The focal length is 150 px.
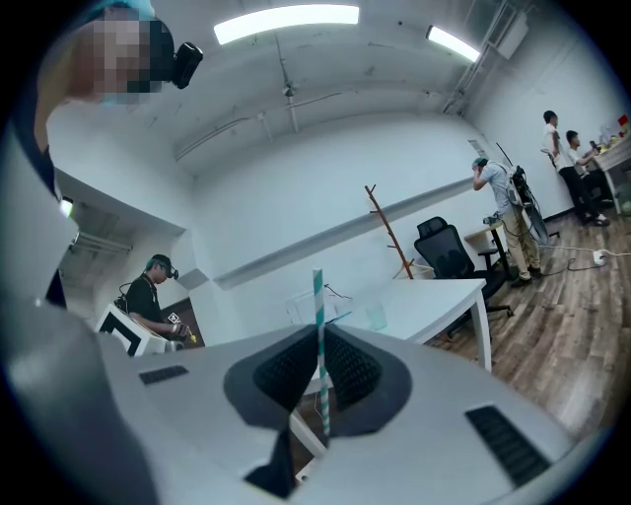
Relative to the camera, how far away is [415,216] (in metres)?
1.653

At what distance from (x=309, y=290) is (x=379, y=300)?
489 mm

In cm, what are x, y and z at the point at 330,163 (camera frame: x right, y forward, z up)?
(14.5, 165.3, 107.6)

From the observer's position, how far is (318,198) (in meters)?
1.573

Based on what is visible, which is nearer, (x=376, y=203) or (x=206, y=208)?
(x=376, y=203)

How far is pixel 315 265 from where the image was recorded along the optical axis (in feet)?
5.199

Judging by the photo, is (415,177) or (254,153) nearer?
(415,177)

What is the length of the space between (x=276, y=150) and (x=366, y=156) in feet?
3.864

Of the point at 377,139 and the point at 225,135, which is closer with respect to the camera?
the point at 225,135

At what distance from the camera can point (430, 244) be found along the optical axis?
4.429 feet

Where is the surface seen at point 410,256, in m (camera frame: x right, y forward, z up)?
(1.057, 1.556, -0.062)

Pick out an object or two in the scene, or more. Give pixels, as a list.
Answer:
- teal-and-white striped straw (319, 305)

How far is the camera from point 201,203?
164.0cm

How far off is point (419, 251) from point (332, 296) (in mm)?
1070

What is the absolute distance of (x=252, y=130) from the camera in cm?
155.7

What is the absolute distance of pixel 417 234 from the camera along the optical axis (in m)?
1.609

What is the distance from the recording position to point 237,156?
1.744 metres

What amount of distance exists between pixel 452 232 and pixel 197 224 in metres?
2.985
